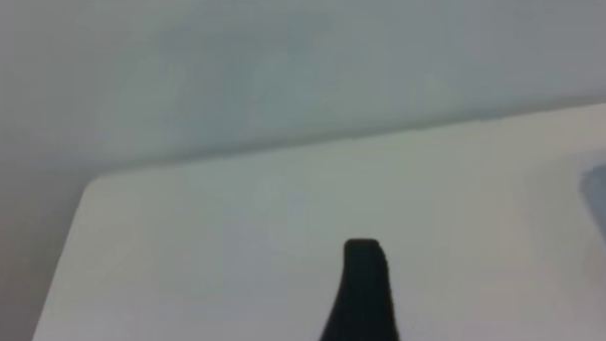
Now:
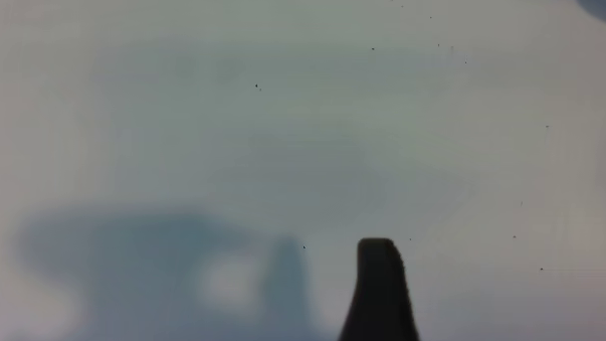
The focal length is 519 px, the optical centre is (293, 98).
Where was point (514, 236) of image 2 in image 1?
out of view
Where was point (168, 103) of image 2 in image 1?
out of view
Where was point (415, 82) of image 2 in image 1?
out of view
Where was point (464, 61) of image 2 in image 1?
out of view
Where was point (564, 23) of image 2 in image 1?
out of view
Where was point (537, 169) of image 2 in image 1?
out of view
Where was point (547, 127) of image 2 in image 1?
out of view
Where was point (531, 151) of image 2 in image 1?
out of view
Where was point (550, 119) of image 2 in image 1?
out of view
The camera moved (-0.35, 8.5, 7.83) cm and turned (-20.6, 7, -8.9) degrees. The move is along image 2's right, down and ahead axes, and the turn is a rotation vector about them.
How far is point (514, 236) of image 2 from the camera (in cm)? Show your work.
In image 1: out of view, so can't triangulate
Estimated depth ≈ 21.4 cm
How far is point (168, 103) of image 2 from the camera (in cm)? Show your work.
In image 1: out of view, so can't triangulate
Estimated depth ≈ 21.6 cm
